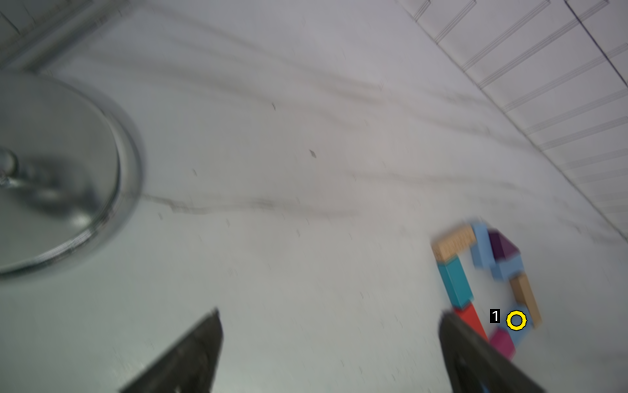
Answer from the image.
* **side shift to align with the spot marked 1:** right by 29.8 cm
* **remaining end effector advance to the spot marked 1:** 15.6 cm
